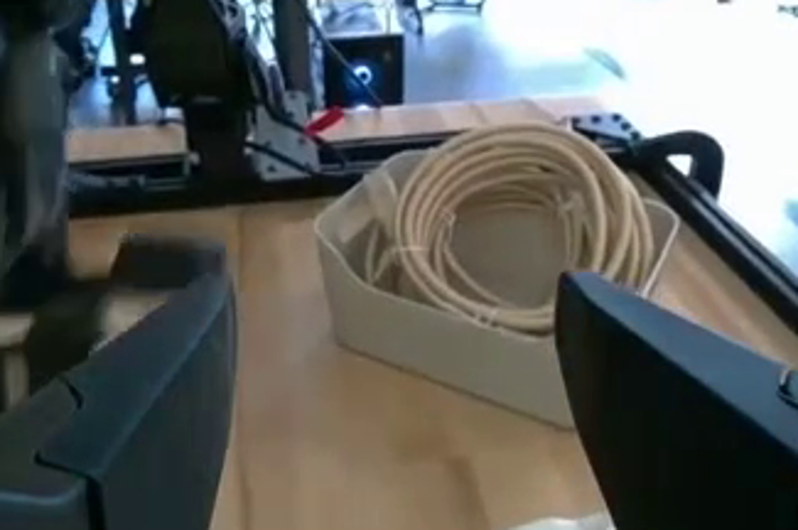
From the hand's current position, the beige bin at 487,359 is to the right.
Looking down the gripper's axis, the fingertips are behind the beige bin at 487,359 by 28.2 cm.
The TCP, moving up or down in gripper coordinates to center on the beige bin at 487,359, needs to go 19.1 cm down.
